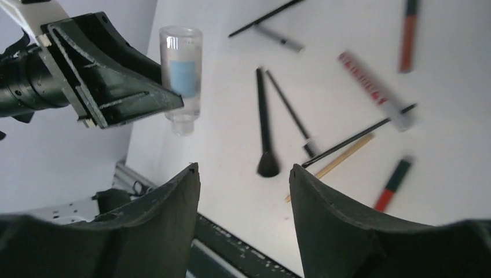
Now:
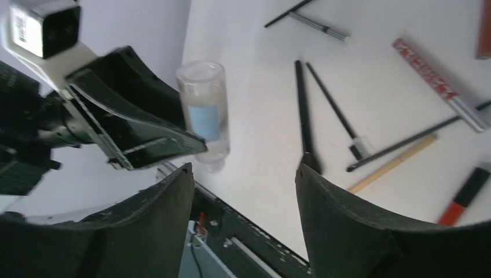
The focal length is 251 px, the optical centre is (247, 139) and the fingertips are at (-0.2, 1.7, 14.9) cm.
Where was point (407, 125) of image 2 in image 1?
[350, 126]
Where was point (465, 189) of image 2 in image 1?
[393, 177]
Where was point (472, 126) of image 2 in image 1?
[398, 126]
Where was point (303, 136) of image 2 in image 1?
[262, 138]
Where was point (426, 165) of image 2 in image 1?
[365, 160]
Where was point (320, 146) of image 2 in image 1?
[278, 146]
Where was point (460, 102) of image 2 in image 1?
[390, 107]
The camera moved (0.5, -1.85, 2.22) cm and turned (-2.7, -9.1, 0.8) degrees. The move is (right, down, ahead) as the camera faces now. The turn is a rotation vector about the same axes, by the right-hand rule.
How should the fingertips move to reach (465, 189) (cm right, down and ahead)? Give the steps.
Match in image 1: (393, 177)
Lens distortion: small
Without the rotation = (393, 177) rotated by (2.7, 9.1, -0.8) degrees = (452, 166)
Shift in y = 166 - 189 = -23 px
Pixels from centre = 166 - 139 = 27 px
Depth = (focal length * move down - pixels from centre * move ahead) / shift = (251 * (-1.85) - 27 * 2.22) / (-23) = (-464.35 - 59.94) / (-23) = -524.29 / (-23) = 22.8 cm
Right of the camera ≈ 20.1 cm
Down from the camera ≈ 4.6 cm
From the fingertips = (right, down, depth) - fingertips = (20.1, 4.6, 22.8) - (-0.2, 1.7, 14.9) = (20.3, 2.9, 7.9) cm
Between the fingers? no
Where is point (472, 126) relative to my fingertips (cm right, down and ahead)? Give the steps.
Match in image 1: (398, 126)
Lens distortion: small
Without the rotation = (398, 126) rotated by (2.7, 9.1, -0.8) degrees = (459, 109)
Shift in y = 109 - 126 = -17 px
Pixels from centre = 109 - 139 = -30 px
Depth = (focal length * move down - pixels from centre * move ahead) / shift = (251 * (-1.85) - (-30) * 2.22) / (-17) = (-464.35 - (-66.6)) / (-17) = -397.75 / (-17) = 23.4 cm
Right of the camera ≈ 21.3 cm
Down from the camera ≈ -1.2 cm
From the fingertips = (right, down, depth) - fingertips = (21.3, -1.2, 23.4) - (-0.2, 1.7, 14.9) = (21.5, -2.9, 8.5) cm
Between the fingers? no
